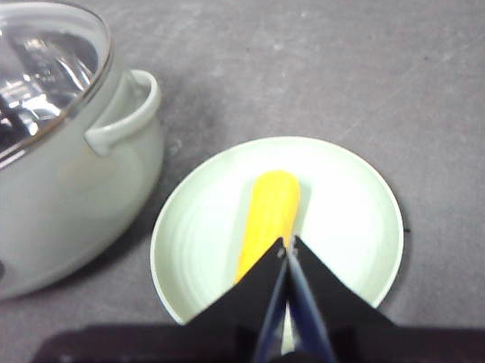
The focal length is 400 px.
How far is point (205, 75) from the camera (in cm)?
51.8
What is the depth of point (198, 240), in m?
0.35
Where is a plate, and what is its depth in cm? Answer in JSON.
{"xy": [362, 215], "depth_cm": 34.7}
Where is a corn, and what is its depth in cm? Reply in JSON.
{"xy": [268, 215], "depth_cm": 31.6}
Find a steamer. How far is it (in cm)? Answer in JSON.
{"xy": [67, 188], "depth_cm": 27.9}
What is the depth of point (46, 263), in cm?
29.6
